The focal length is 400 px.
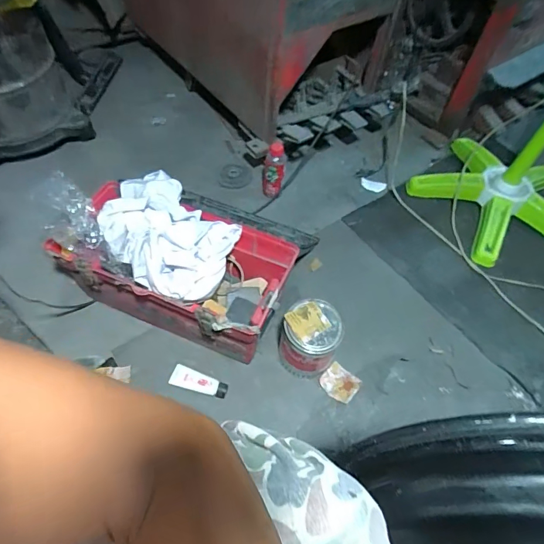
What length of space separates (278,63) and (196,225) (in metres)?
0.39

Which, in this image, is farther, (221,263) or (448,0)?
(448,0)

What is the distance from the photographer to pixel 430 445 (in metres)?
0.30

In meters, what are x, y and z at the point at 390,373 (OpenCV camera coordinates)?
(0.234, 0.201, 0.782)

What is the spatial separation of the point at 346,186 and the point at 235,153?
0.33 meters

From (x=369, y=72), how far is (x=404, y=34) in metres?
0.21

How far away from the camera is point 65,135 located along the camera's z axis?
3.598 feet

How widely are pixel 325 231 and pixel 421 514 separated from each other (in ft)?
2.40

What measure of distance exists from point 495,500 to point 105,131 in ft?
4.25

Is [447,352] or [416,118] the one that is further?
[416,118]

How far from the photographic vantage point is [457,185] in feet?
3.37

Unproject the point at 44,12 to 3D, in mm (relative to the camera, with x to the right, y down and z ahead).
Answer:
(-666, -761, 1159)

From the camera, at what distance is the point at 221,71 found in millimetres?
1029

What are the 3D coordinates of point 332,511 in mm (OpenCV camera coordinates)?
(37, 146, 241)

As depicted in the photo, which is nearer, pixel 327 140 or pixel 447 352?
pixel 447 352

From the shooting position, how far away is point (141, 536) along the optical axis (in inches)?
7.21

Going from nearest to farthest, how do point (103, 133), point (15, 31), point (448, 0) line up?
point (15, 31)
point (448, 0)
point (103, 133)

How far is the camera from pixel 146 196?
750 mm

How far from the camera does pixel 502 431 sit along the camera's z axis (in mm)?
279

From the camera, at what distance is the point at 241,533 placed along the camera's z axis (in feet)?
0.61

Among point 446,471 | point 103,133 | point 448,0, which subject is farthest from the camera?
point 103,133

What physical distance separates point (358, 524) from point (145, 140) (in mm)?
1230

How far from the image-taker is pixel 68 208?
0.69 metres
